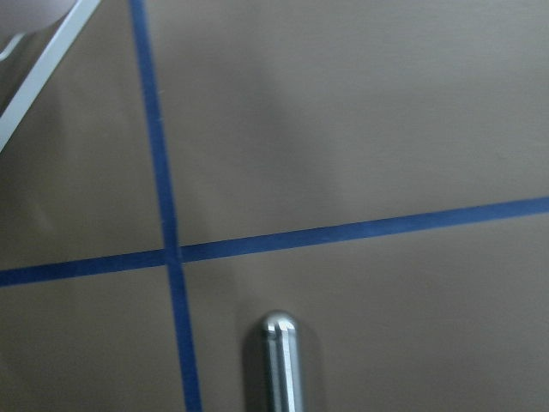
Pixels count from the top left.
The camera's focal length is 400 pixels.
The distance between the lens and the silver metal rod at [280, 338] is 0.22 m.
